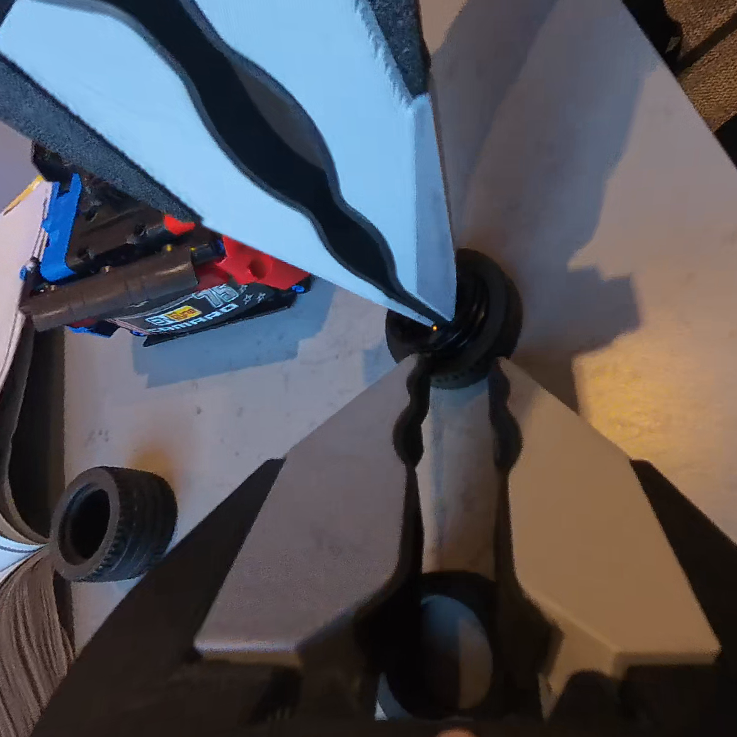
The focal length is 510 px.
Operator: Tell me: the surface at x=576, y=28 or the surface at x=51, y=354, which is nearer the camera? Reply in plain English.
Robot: Between the surface at x=576, y=28 and the surface at x=51, y=354, the lens is nearest to the surface at x=576, y=28.
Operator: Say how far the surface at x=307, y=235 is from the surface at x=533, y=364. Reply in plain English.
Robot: The real-world distance between the surface at x=307, y=235 and the surface at x=533, y=364 is approximately 7.4cm.
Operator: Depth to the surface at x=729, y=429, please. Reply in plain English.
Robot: From the viewpoint of this photo, the surface at x=729, y=429 is 11.2cm away.
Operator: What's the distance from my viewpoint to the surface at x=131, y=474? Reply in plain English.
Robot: From where the picture was taken, the surface at x=131, y=474 is about 21.7cm away.
